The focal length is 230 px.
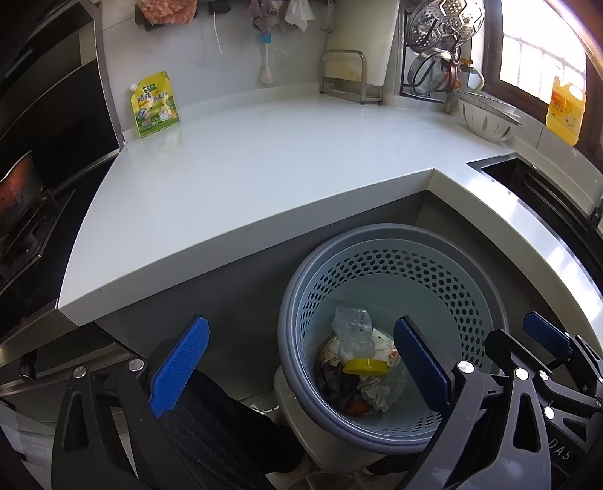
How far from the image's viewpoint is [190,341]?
8.9cm

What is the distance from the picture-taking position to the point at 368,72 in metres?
0.47

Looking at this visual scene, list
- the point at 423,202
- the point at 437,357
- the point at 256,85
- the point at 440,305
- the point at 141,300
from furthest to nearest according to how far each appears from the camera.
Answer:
the point at 256,85 → the point at 423,202 → the point at 440,305 → the point at 141,300 → the point at 437,357

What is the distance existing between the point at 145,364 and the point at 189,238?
0.14 m

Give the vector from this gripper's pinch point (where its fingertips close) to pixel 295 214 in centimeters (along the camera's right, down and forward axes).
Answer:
(-0.5, -7.0, 8.1)

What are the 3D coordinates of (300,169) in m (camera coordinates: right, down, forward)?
(-0.001, -0.097, 0.257)

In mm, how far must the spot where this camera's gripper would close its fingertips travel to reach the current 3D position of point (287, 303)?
93

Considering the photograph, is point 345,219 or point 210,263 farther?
point 345,219

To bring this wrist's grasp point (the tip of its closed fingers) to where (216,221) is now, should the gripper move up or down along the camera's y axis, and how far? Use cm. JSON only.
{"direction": "up", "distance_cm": 6.2}

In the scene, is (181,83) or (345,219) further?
(181,83)

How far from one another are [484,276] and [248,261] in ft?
0.94

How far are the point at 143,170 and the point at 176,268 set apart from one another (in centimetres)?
24.8

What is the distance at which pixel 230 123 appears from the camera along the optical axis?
43.1 cm

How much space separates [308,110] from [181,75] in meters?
0.40

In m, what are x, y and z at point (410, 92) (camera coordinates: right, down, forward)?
(0.324, -0.476, 0.512)

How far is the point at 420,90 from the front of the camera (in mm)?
504

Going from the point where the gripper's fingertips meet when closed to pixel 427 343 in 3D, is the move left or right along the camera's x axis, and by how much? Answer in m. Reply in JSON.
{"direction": "right", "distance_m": 0.054}

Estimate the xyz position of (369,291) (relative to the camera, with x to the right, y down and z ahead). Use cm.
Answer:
(11.2, 6.4, 36.5)

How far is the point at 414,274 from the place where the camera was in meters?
0.32

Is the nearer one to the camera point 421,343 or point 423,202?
point 421,343

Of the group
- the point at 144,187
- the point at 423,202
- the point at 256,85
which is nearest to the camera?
the point at 144,187

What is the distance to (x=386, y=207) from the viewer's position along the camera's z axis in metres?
0.30

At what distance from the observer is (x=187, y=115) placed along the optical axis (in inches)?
20.81

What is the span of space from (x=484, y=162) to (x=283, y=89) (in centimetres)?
62.1

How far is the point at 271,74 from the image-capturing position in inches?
22.19

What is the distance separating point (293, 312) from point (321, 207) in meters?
0.10

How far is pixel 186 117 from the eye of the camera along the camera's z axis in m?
0.53
